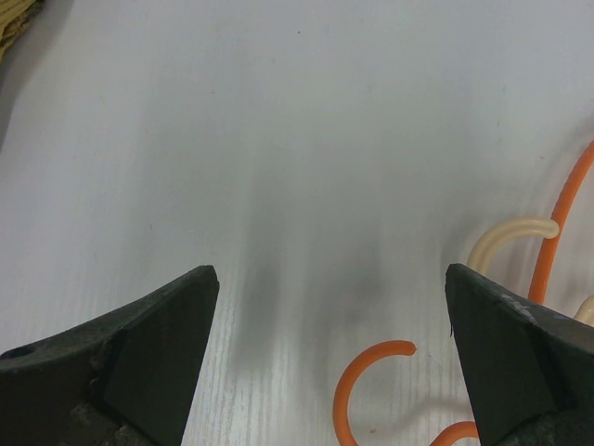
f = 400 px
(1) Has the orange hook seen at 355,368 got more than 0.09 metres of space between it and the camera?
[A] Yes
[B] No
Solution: A
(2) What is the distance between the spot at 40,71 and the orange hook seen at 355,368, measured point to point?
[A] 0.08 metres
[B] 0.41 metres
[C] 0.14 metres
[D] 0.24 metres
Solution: D
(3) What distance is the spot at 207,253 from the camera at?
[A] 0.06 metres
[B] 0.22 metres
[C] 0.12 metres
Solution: B
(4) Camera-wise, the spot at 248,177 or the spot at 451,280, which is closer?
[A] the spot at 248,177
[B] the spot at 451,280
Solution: B
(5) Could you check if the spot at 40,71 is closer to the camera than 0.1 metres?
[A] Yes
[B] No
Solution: B
